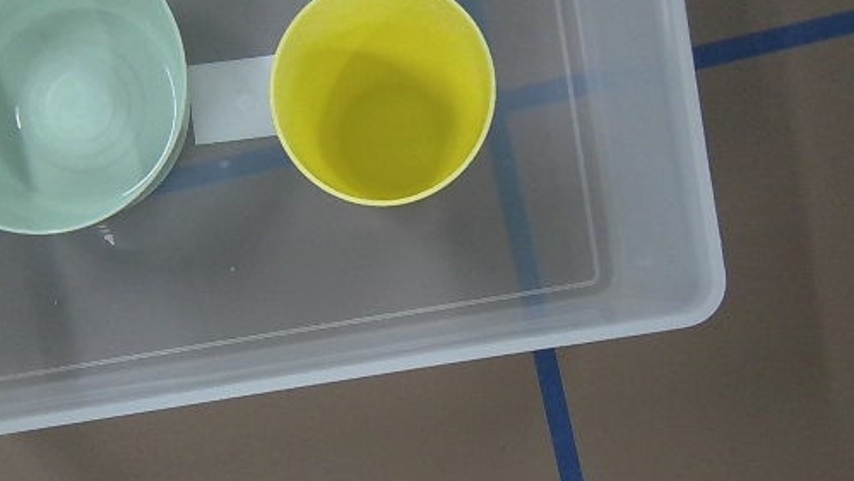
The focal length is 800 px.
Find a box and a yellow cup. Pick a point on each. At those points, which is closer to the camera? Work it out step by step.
Box: pixel (664, 302), depth ≈ 28.2 cm
Yellow cup: pixel (384, 89), depth ≈ 34.5 cm
Compare the depths: 28.2 < 34.5
Closer to the camera: box
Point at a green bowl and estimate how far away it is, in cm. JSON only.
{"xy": [35, 83], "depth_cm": 35.2}
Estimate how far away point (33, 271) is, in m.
0.360
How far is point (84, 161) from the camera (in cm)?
35.4
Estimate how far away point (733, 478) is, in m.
0.356
